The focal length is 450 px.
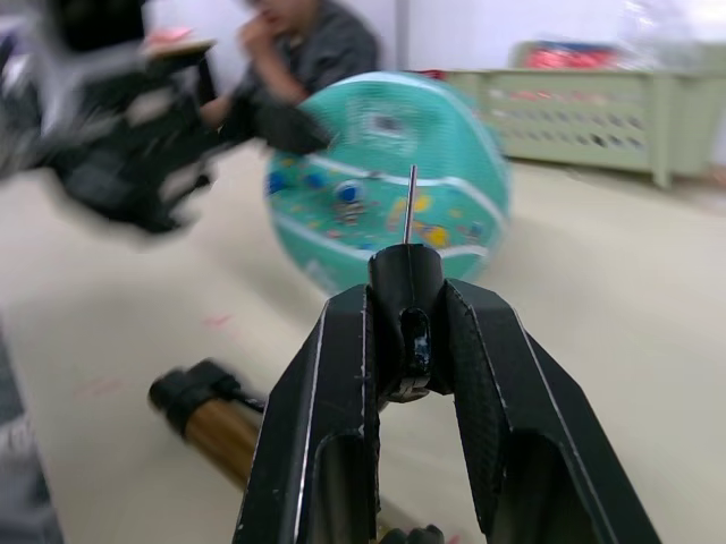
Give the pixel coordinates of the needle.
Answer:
[410,204]

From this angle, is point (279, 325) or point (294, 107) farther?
point (279, 325)

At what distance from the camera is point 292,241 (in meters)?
0.31

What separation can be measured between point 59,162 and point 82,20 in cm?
6.1

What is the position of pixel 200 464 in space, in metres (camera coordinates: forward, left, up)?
(0.241, 0.087, -0.104)

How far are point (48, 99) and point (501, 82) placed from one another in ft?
1.56

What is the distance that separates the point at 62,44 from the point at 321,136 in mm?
113

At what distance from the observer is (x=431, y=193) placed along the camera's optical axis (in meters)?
0.26

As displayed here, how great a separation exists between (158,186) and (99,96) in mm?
44

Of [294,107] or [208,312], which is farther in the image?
[208,312]

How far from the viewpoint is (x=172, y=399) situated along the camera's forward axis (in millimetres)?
254

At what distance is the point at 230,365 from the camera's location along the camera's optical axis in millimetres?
306

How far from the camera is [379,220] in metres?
0.28

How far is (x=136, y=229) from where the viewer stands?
0.22 m

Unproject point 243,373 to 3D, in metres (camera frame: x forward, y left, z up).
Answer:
(0.298, 0.079, -0.068)

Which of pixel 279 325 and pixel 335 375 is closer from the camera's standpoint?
pixel 335 375

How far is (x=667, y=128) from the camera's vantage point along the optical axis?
1.474 ft

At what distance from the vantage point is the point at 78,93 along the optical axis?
191 mm
